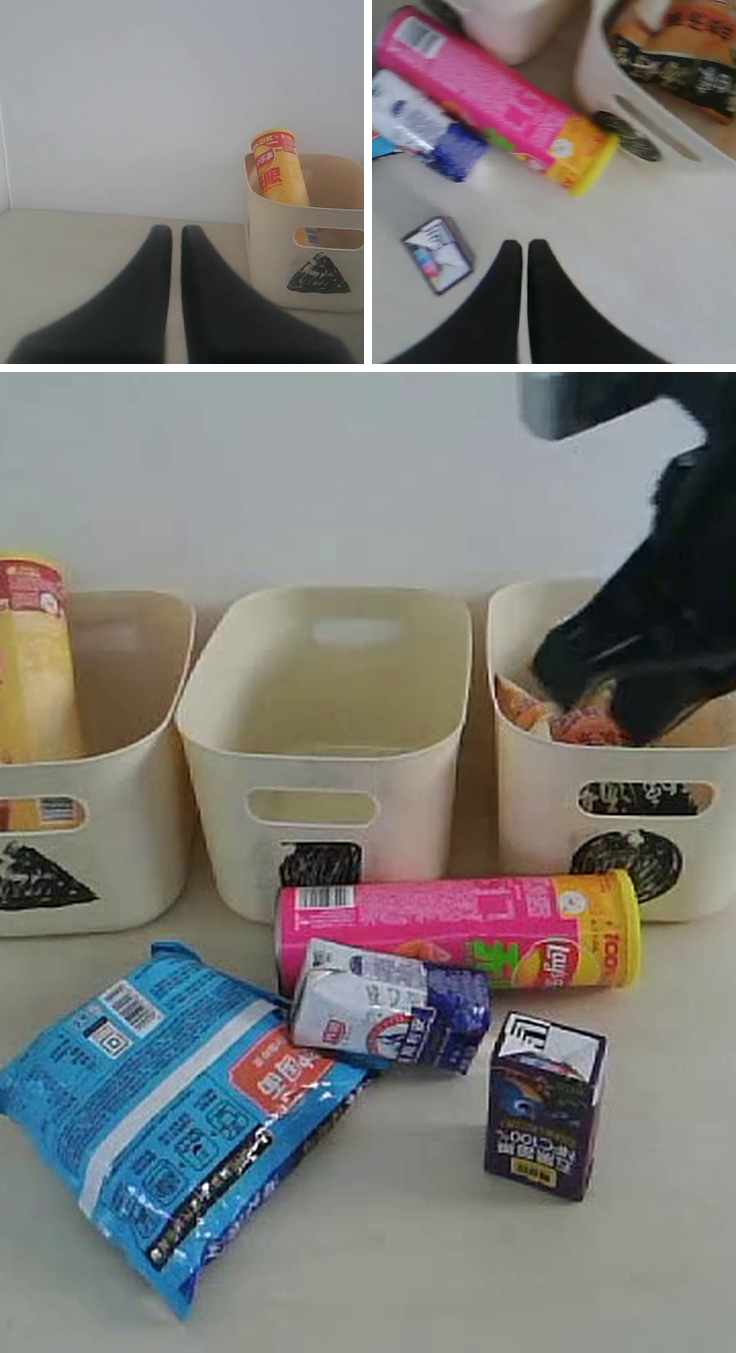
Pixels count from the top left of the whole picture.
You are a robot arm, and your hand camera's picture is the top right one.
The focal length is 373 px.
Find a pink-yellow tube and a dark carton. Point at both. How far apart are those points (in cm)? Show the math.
Pink-yellow tube: at (495, 99), depth ≈ 31.0 cm
Dark carton: at (439, 254), depth ≈ 26.4 cm
Difference across the image ≈ 12.3 cm
Depth difference = 31.0 - 26.4 = 4.6 cm
Total distance = √(difference across the image² + depth difference²) = √(12.3² + 4.6²) = 13.1 cm
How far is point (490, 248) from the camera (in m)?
0.355
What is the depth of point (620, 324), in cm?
35.6
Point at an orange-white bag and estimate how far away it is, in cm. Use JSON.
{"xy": [691, 45], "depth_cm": 30.2}
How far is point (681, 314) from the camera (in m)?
0.362
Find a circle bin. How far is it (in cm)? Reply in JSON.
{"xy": [597, 80], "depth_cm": 28.4}
